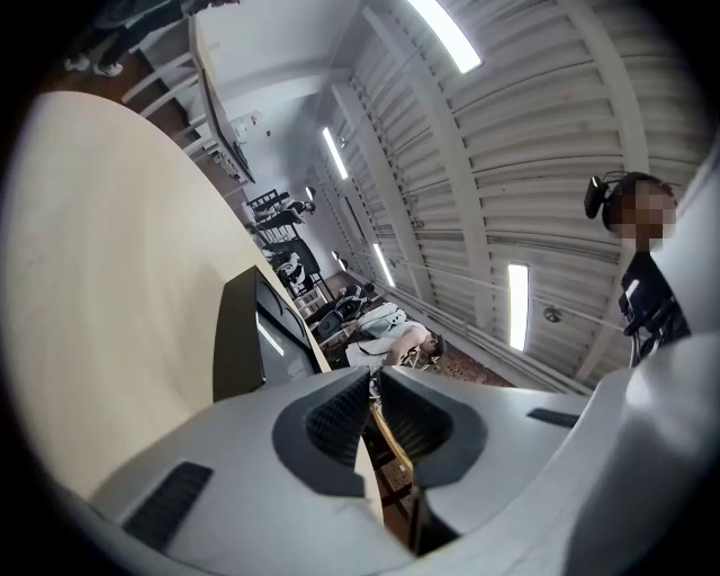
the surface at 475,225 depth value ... 180.4 centimeters
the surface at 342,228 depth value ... 459.2 centimeters
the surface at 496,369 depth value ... 215.2 centimeters
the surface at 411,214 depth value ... 300.7 centimeters
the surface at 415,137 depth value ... 190.8 centimeters
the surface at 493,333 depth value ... 260.7 centimeters
